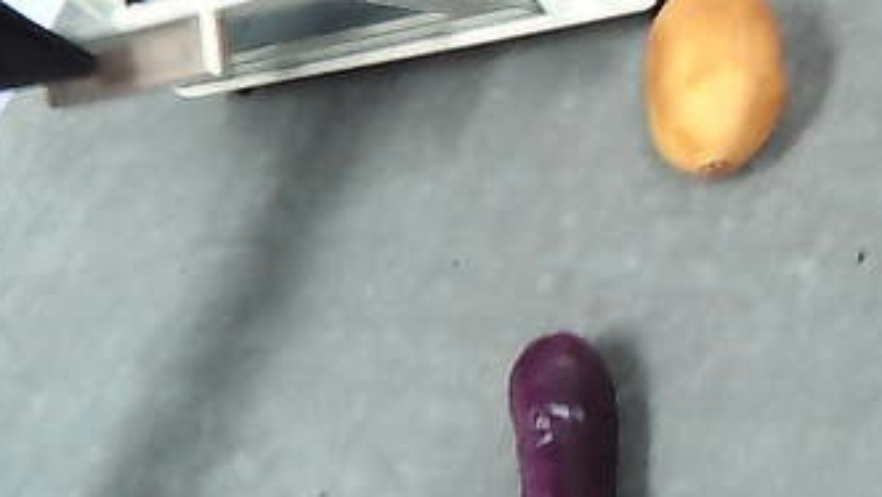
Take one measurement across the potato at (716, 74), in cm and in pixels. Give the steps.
Physical size ≈ 6.2 cm
Opposite edges: (644, 74), (787, 74)
Size in pixels = 787 - 644 = 143 px
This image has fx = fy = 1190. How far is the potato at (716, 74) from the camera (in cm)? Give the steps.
Depth = focal length · physical size / size in pixels = 1190 · 6.2 / 143 = 51.6 cm
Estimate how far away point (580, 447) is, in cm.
47.1
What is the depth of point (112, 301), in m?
0.760
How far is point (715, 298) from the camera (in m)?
0.512
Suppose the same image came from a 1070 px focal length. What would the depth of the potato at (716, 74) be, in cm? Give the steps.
Depth = focal length · physical size / size in pixels = 1070 · 6.2 / 143 = 46.4 cm
